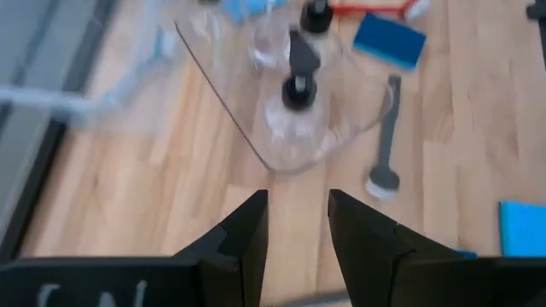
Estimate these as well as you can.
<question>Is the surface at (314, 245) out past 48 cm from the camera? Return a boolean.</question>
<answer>False</answer>
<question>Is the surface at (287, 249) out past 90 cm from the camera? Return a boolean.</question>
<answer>False</answer>
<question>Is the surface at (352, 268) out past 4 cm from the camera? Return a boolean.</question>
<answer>True</answer>
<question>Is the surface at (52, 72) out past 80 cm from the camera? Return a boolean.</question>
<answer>False</answer>
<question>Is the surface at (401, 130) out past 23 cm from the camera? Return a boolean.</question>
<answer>True</answer>
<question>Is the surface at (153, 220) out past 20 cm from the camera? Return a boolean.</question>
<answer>True</answer>
